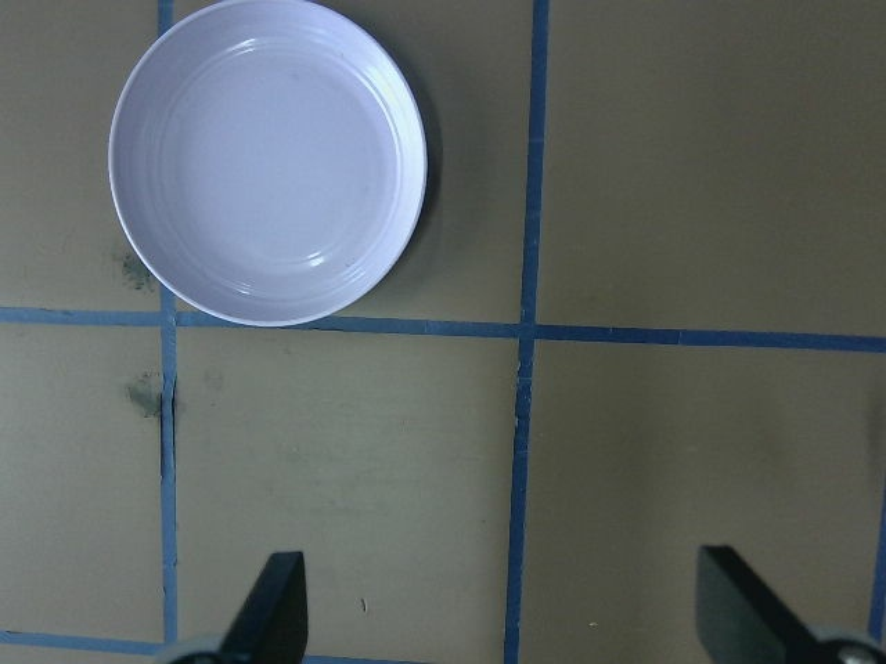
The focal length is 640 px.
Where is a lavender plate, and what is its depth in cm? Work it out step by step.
Location: (270, 158)
Edge pixels: (108, 163), (427, 163)
Span in the image = 427 - 108 = 319 px
True span: about 19.9 cm
Distance from the camera = focal length * true span / span in the image = 640 * 19.9 / 319 = 39.9 cm
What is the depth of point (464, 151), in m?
0.408
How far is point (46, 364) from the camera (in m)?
0.440
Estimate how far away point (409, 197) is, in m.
0.399
